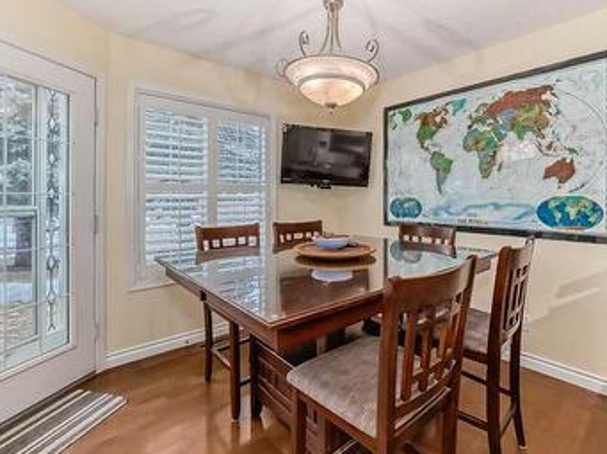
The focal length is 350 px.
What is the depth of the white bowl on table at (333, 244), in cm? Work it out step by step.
Endpoints: (313, 243), (349, 243)
Physical span ≈ 19.0 cm
Span in pixels = 349 − 313 = 36 px
Depth = focal length × physical span / span in pixels = 350 × 19.0 / 36 = 184.7 cm
